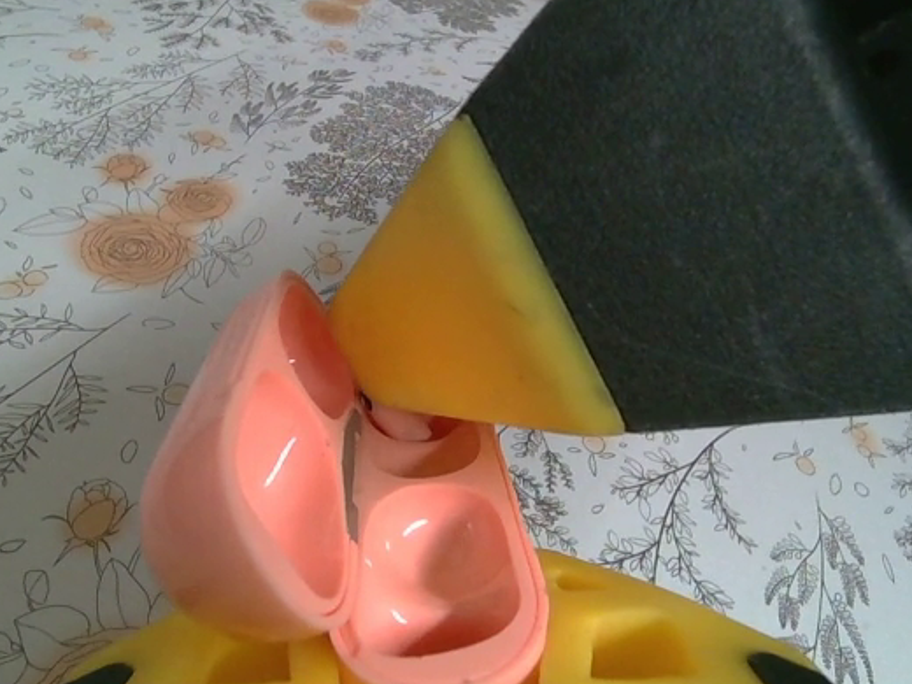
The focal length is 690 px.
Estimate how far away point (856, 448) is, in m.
0.28
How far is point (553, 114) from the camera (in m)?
0.06
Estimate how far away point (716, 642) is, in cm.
6.4
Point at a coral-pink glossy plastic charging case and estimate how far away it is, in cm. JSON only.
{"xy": [299, 523], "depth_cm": 6.4}
